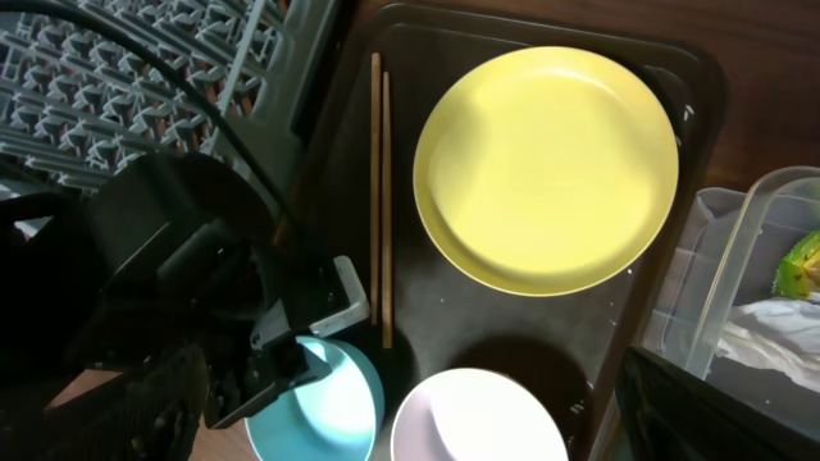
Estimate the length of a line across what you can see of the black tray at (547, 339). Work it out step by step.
True size ≈ 28.9 cm
Edge pixels: (311, 214), (663, 276)
Apparent size = √((663 - 311)² + (276 - 214)²) = 357 px
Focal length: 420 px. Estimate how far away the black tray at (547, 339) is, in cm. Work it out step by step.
Depth = focal length · true size / apparent size = 420 · 28.9 / 357 = 34.0 cm
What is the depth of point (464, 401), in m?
0.310
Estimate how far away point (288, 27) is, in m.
0.336
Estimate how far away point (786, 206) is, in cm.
25.5
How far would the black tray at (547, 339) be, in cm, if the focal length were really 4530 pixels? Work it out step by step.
Depth = focal length · true size / apparent size = 4530 · 28.9 / 357 = 366.7 cm
